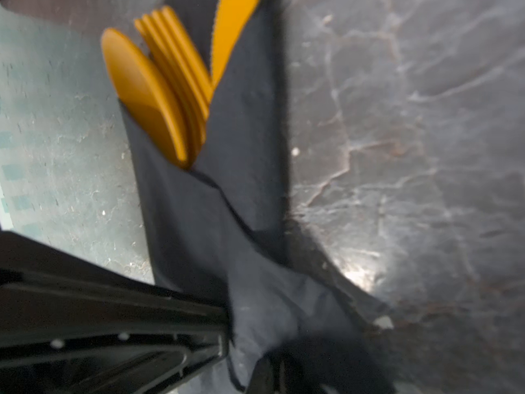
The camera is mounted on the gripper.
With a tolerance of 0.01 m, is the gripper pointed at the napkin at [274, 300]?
No.
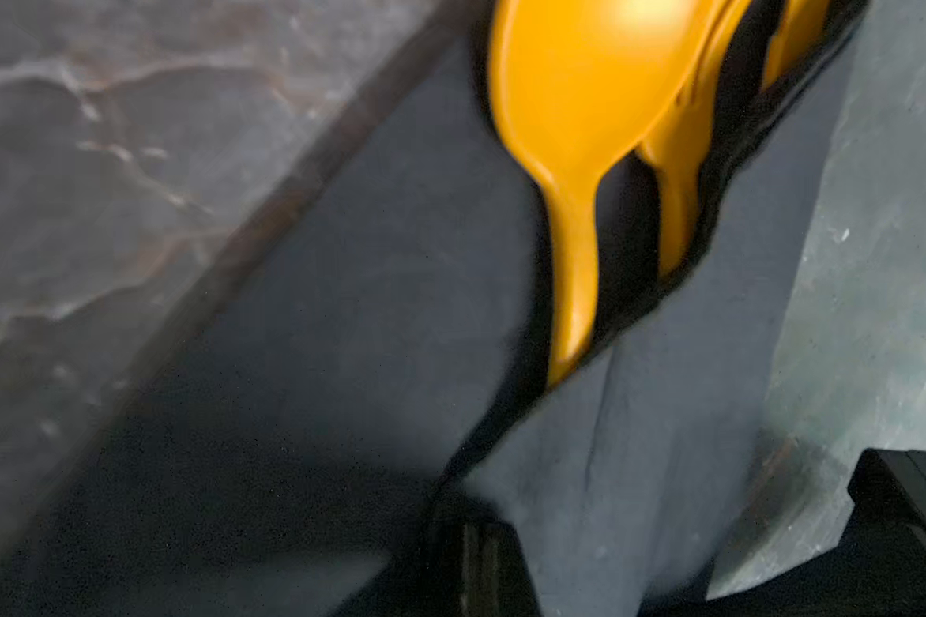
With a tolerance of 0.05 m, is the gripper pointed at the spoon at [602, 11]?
No.
